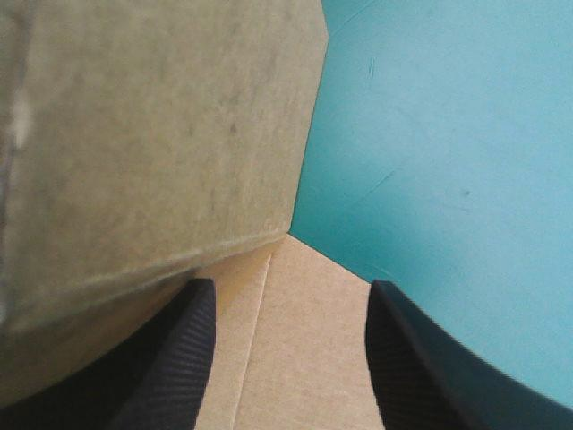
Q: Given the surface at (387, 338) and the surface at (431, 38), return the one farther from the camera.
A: the surface at (431, 38)
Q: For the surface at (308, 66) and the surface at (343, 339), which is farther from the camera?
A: the surface at (343, 339)
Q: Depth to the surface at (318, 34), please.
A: about 19.7 centimetres
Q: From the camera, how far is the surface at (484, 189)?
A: about 21.1 centimetres
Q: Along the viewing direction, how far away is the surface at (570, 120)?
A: about 20.4 centimetres
